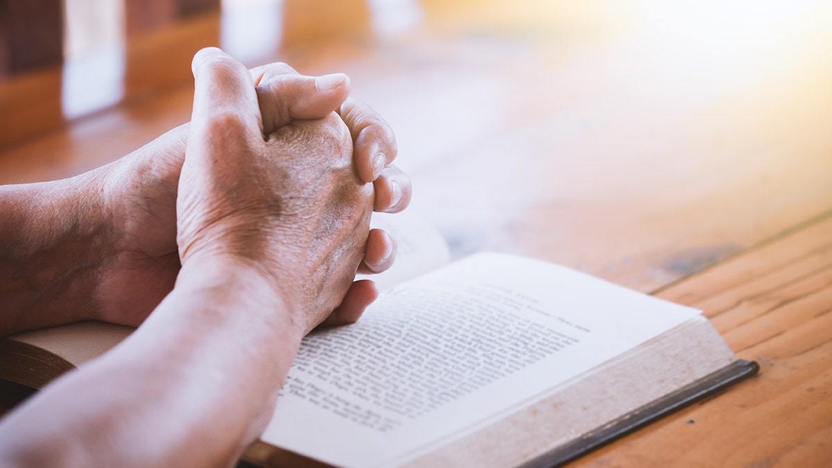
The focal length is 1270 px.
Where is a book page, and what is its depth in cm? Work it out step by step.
Location: (455, 357)
Endpoints: (262, 437), (695, 310)
Apparent size = sqrt((695 - 262)^2 + (437 - 310)^2) = 451 px
Physical size: about 17.0 cm
Distance from the camera = focal length * physical size / apparent size = 1270 * 17.0 / 451 = 47.9 cm
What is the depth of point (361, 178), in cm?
52.5
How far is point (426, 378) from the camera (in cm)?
46.3
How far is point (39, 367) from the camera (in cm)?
49.0
